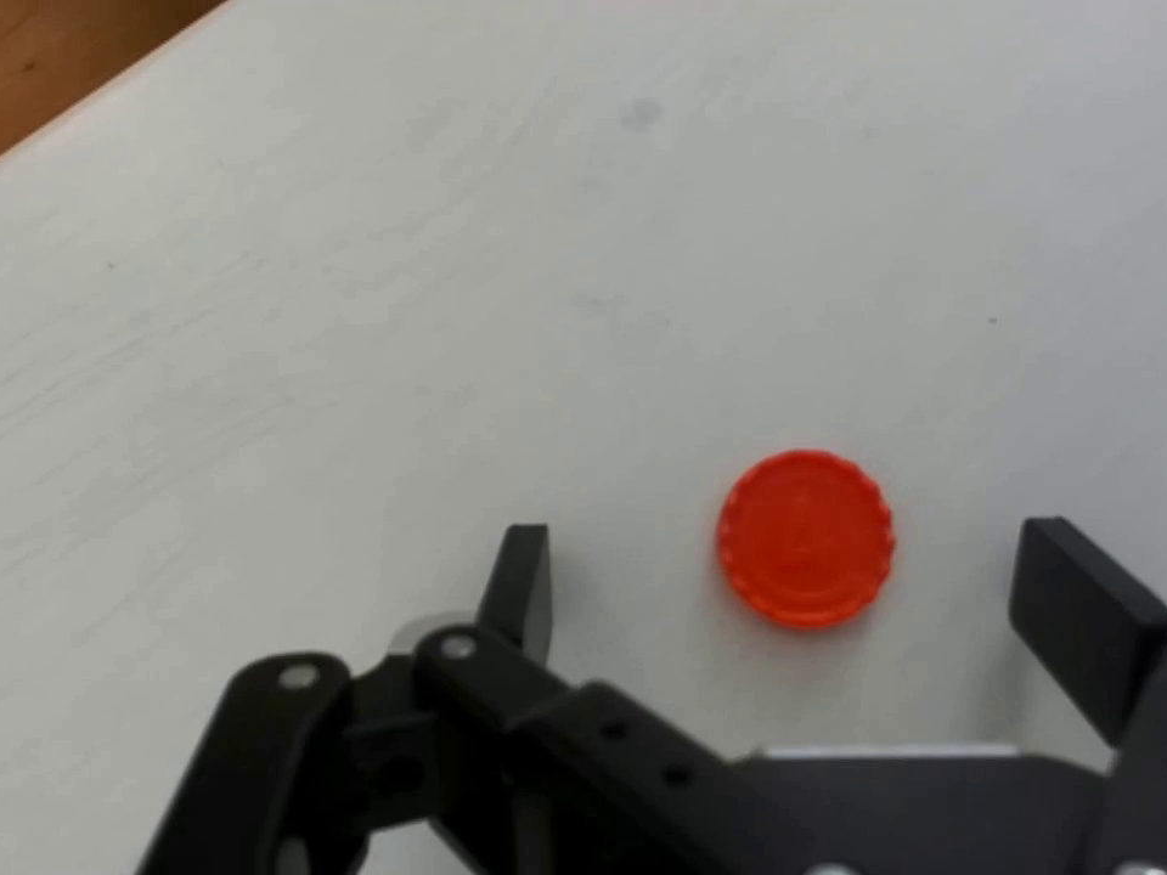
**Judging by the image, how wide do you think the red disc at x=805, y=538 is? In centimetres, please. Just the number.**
3.3

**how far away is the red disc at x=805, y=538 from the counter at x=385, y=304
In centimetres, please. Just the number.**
8.8

